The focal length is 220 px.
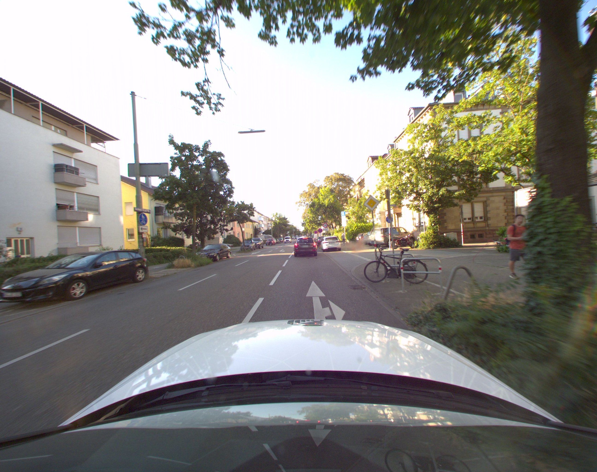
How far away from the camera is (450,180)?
52.7 feet

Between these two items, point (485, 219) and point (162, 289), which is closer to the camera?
point (162, 289)

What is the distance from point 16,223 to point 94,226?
544 cm

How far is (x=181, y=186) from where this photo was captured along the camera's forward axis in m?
13.8

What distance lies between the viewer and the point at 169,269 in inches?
544

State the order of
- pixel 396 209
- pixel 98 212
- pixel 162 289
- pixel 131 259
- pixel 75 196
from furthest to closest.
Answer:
1. pixel 396 209
2. pixel 98 212
3. pixel 75 196
4. pixel 131 259
5. pixel 162 289

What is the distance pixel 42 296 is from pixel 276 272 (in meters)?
7.09

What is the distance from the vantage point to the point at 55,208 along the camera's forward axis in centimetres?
1694

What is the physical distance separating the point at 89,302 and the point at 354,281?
26.4 feet

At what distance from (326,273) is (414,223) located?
21.0 m

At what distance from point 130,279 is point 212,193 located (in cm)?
988

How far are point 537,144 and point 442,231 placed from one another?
21282 millimetres

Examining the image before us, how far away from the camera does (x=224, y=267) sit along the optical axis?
12.9 meters

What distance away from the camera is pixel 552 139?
96.4 inches

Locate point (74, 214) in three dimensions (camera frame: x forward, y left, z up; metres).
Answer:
(17.44, 17.86, 1.56)

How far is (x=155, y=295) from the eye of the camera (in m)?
6.86

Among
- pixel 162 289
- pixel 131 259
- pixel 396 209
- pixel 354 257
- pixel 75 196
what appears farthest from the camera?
pixel 396 209

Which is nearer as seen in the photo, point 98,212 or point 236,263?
point 236,263

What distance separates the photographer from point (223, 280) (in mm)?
8218

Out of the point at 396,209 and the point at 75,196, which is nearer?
the point at 75,196

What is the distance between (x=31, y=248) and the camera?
1543cm

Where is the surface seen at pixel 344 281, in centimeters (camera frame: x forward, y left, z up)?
(740, -139, -154)

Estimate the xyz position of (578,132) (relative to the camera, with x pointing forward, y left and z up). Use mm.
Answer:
(2354, -2903, 1061)
